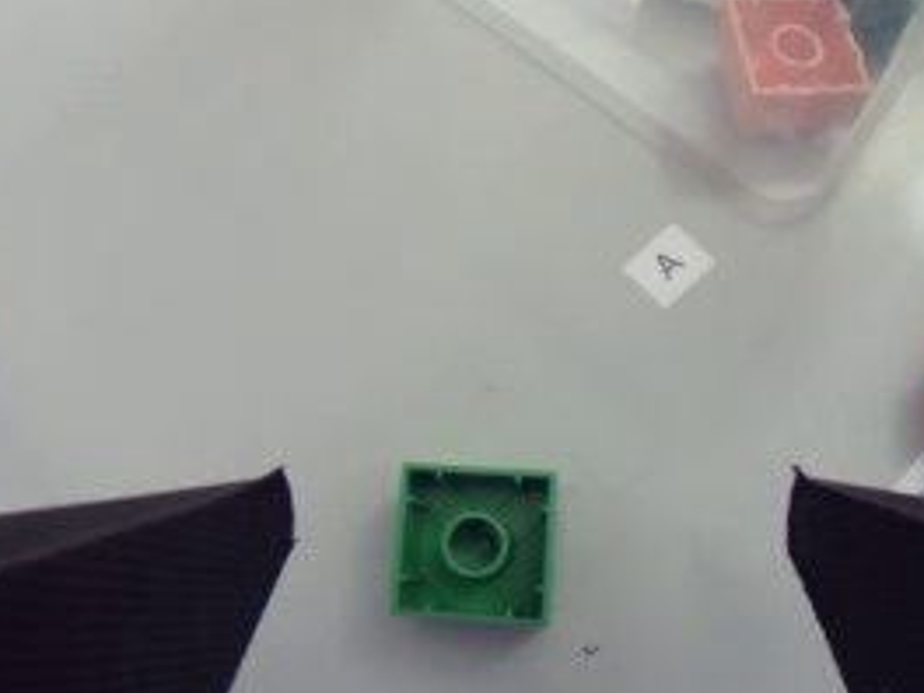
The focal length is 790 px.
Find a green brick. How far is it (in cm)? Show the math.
Location: (474, 509)
Edges: (399, 540), (549, 549)
Span in the image = sqrt((549 - 399)^2 + (549 - 540)^2) = 150 px
Real span ≈ 3.1 cm
Distance from the camera = focal length * real span / span in the image = 790 * 3.1 / 150 = 16.3 cm
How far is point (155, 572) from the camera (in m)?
0.068
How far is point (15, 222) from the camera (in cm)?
21.2
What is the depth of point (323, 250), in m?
0.200
